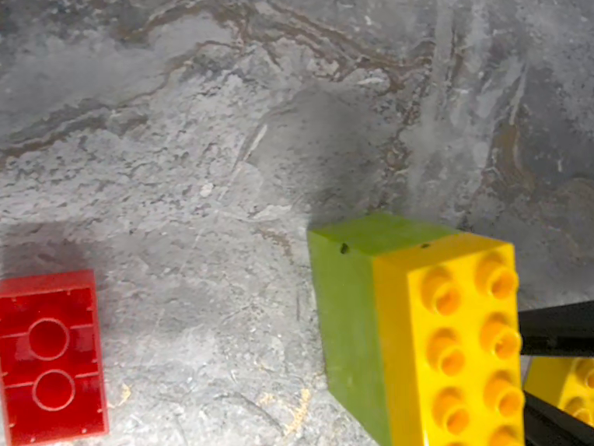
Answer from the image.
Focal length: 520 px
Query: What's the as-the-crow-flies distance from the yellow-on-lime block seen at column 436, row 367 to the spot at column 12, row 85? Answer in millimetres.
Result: 148 mm
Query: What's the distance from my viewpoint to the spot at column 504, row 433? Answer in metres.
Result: Depth: 0.144 m.
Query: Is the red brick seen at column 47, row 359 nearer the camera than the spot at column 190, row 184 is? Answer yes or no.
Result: yes
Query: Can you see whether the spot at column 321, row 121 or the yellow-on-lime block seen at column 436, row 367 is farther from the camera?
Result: The spot at column 321, row 121 sits farther back.
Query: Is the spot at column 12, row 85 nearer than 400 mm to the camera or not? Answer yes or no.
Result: yes
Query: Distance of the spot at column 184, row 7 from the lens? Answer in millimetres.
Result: It's 175 mm away.
